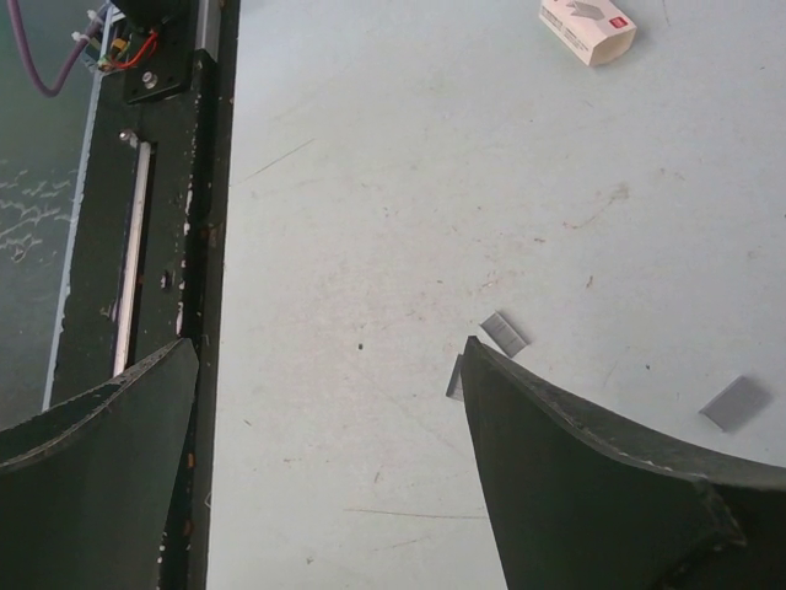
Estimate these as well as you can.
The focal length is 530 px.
Determine if the small white box near (x=590, y=23) is positioned left of the end effector.
1: Yes 2: No
2: No

How far does the hand need to go straight ahead to be even with the small white box near (x=590, y=23)?
1: 24.3 cm 2: 13.2 cm 3: 44.6 cm
1: 24.3 cm

